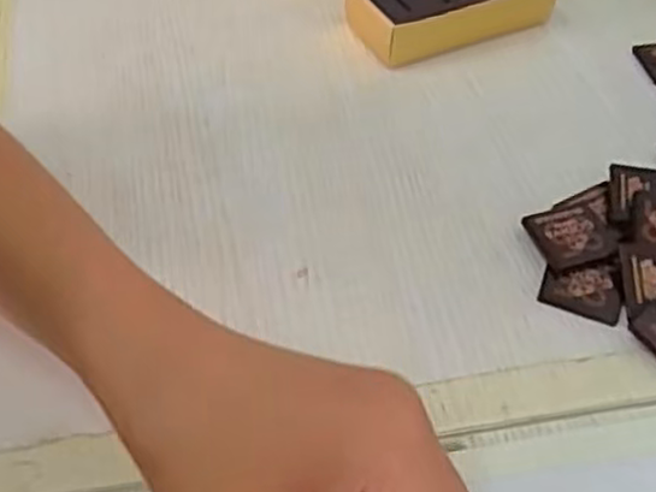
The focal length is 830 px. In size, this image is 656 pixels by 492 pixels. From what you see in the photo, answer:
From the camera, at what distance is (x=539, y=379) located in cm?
35.0

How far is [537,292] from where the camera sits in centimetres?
37.6

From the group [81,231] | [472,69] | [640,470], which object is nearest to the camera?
[81,231]

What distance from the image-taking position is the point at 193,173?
1.371 feet

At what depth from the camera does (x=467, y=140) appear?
44.0cm

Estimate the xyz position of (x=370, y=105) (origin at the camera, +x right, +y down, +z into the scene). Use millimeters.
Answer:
(23, -77, 452)

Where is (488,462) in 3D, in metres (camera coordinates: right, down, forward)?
(0.060, 0.082, 0.327)

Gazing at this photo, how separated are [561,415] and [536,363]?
0.079 ft

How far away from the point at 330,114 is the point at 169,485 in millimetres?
262

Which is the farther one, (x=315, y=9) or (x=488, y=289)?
(x=315, y=9)

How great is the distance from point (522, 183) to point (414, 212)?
5.6cm

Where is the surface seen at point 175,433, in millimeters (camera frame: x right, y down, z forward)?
(-42, 51, 230)

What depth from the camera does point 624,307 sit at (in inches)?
14.61

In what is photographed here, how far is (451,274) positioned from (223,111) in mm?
155

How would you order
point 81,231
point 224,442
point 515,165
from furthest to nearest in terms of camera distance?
point 515,165
point 81,231
point 224,442

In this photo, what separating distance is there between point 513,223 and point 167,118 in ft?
0.64

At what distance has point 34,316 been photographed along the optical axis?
273mm

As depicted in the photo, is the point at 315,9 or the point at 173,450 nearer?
the point at 173,450

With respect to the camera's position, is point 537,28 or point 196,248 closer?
point 196,248

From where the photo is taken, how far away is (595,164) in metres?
0.42

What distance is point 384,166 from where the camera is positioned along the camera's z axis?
42.2 centimetres

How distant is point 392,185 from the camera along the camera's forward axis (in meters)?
0.41

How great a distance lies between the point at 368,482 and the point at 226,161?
9.39 inches
